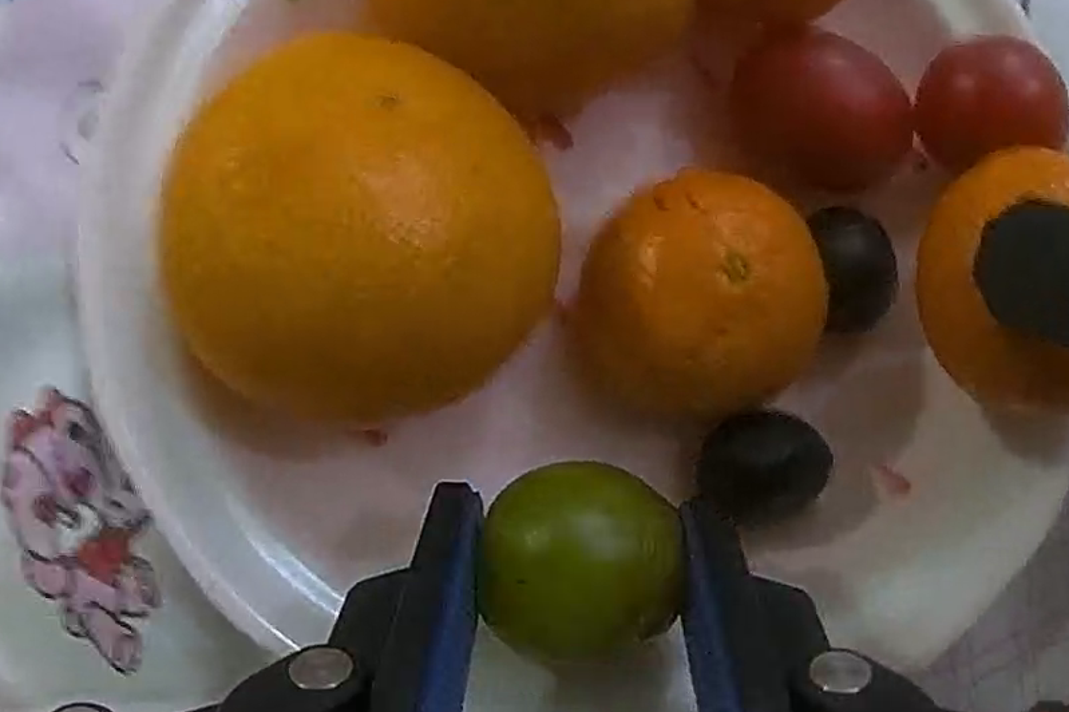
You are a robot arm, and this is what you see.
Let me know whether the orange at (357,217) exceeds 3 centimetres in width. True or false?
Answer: true
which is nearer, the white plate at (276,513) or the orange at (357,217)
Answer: the orange
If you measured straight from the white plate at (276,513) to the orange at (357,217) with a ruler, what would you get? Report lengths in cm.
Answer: 5.4 centimetres
